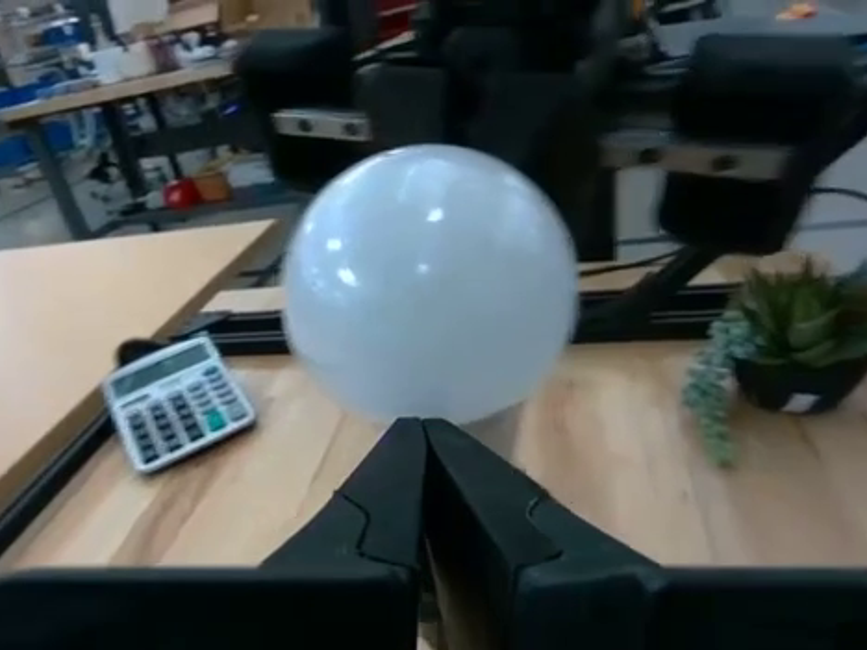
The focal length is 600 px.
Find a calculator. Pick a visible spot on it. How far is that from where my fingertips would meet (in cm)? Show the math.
Where the fingertips would meet: at (424, 442), depth ≈ 11.0 cm
Calculator: at (180, 408), depth ≈ 60.0 cm
Forward = object depth - fingertip depth = 60.0 - 11.0 = 49.0 cm
Right of the fingertips ≈ -19.8 cm
Down from the fingertips ≈ 5.1 cm
Total distance = √(forward² + right² + down²) = √(49.0² + (-19.8)² + 5.1²) = 53.1 cm
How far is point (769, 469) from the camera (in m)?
0.416
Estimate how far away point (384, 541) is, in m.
0.062
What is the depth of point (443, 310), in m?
0.122
